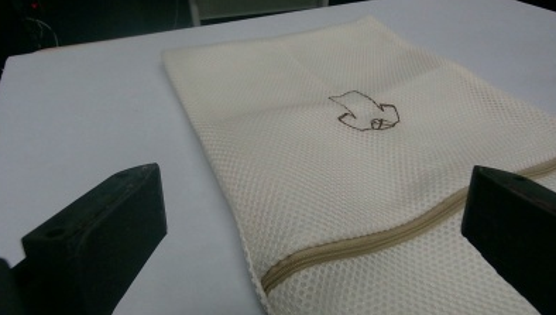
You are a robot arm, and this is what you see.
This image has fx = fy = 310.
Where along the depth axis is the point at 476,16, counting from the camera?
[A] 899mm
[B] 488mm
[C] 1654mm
[B] 488mm
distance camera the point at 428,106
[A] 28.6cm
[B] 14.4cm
[A] 28.6cm
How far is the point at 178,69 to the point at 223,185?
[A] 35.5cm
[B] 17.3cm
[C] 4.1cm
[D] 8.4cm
[B] 17.3cm
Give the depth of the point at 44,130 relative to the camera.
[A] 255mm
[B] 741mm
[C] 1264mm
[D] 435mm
[A] 255mm
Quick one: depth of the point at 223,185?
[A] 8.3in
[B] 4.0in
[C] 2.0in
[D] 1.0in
[A] 8.3in
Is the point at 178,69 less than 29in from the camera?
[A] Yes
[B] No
[A] Yes
